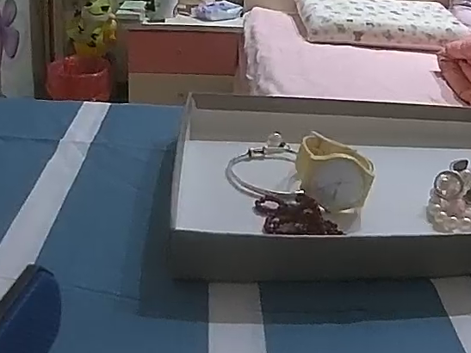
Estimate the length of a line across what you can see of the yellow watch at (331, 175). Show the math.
Actual size: about 4.1 cm
Edges: (320, 203), (344, 145)
Apparent size = sqrt((344 - 320)^2 + (203 - 145)^2) = 63 px
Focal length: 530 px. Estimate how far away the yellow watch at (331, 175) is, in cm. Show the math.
Depth = focal length * actual size / apparent size = 530 * 4.1 / 63 = 34.5 cm
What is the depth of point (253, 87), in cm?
155.6
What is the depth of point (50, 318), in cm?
9.5
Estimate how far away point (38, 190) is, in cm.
33.9
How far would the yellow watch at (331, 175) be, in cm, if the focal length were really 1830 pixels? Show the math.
Depth = focal length * actual size / apparent size = 1830 * 4.1 / 63 = 119.1 cm
